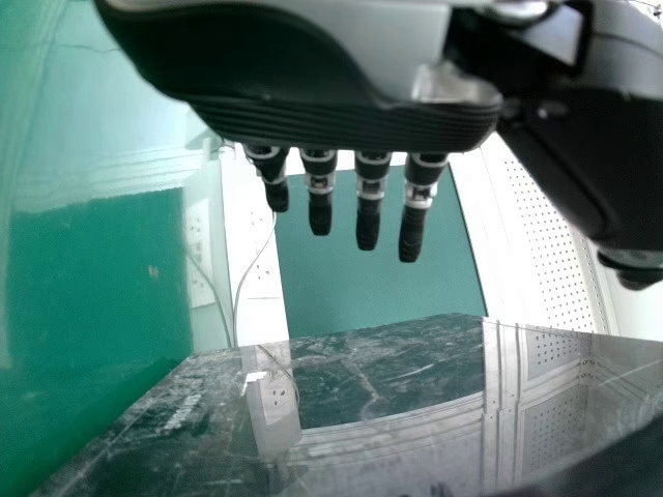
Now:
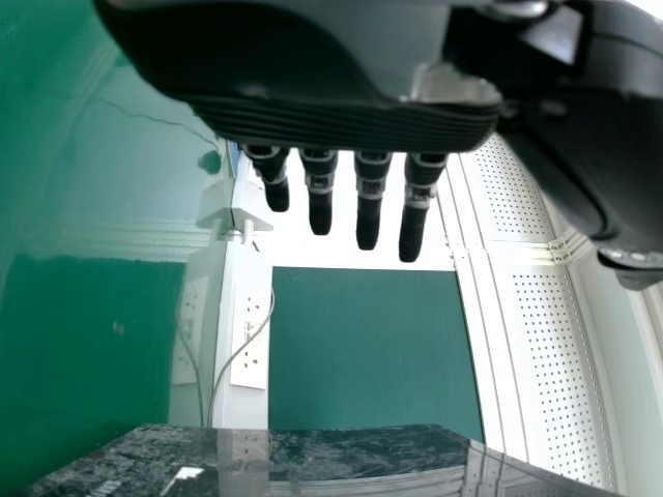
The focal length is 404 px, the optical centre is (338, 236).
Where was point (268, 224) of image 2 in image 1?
hidden
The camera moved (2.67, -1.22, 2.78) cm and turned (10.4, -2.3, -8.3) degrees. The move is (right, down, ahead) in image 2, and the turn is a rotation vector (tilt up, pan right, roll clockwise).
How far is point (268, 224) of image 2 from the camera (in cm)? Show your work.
Same point in image 1: hidden, so can't triangulate
Depth ≈ 79.4 cm
